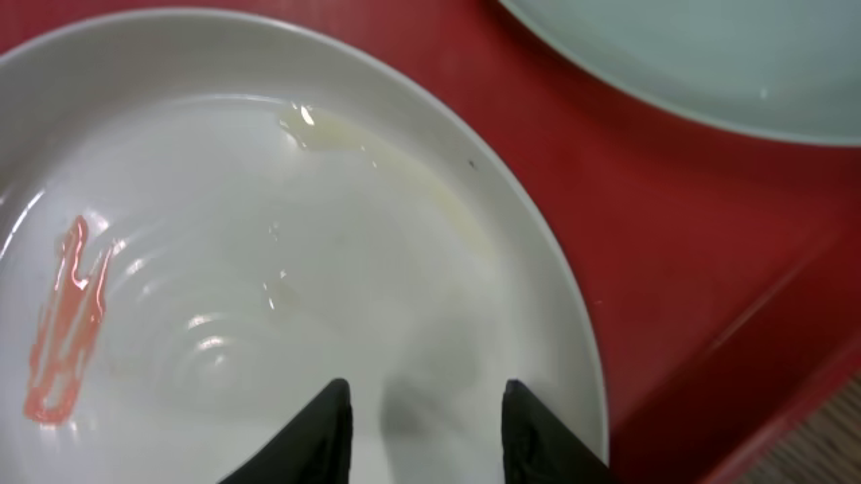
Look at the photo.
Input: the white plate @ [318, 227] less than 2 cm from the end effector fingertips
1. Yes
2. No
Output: 2
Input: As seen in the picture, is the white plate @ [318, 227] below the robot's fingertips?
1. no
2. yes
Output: 1
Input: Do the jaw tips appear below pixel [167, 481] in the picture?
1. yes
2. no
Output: 2
